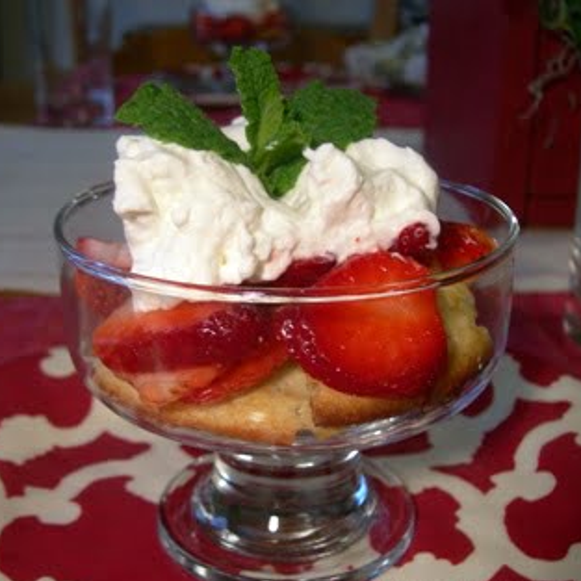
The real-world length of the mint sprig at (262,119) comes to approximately 6.1 centimeters.
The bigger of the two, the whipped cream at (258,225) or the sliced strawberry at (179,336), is the whipped cream.
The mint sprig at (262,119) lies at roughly 38.2 centimeters from the camera.
